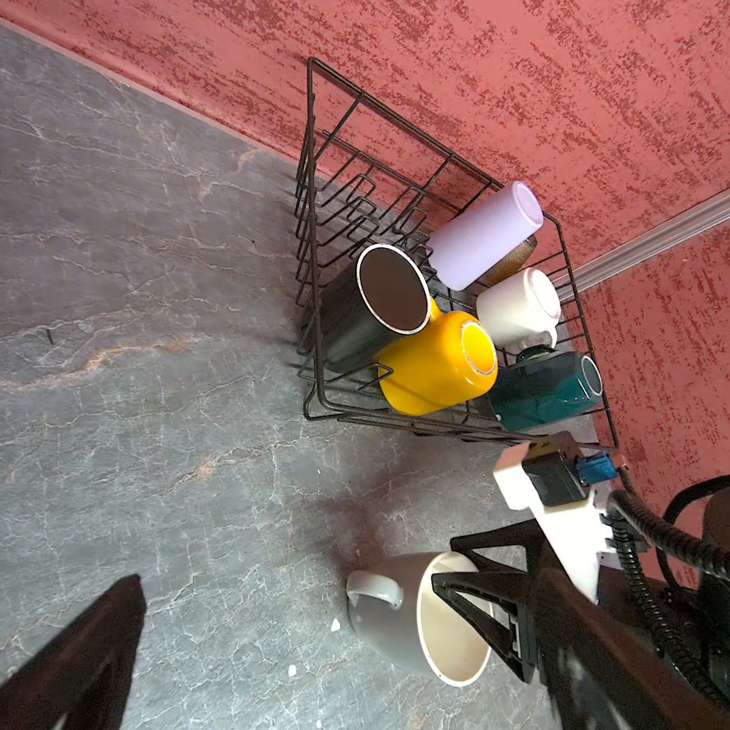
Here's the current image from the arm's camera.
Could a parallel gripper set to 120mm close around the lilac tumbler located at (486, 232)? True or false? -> True
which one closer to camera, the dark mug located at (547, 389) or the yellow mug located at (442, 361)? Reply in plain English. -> The yellow mug is nearer the lens.
